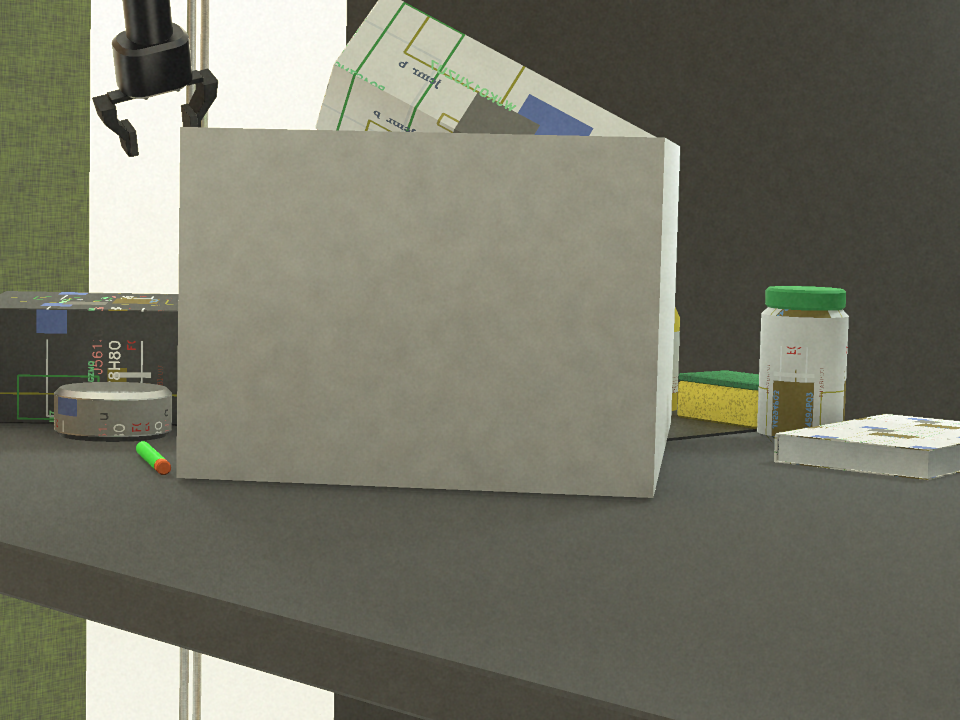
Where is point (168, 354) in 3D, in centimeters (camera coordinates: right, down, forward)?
(-23.5, -0.4, 157.3)

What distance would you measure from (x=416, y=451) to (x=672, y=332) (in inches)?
15.15

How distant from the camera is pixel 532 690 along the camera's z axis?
819mm

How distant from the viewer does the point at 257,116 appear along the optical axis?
4.431m

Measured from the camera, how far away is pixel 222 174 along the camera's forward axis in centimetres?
129.4

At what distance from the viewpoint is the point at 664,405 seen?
1463 millimetres

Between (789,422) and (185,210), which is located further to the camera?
(789,422)

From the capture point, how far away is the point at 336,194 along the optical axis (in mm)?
1287

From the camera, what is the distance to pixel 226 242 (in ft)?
4.258

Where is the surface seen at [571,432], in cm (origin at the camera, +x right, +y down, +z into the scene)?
(5.6, 4.5, 128.3)

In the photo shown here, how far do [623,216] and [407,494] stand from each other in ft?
0.708

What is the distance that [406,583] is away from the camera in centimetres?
101.0

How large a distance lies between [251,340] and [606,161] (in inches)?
9.73

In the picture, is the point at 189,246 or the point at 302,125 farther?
the point at 302,125

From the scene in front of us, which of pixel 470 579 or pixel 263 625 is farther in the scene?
pixel 470 579

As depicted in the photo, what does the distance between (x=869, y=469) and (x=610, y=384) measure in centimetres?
24.7

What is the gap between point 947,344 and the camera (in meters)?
1.940
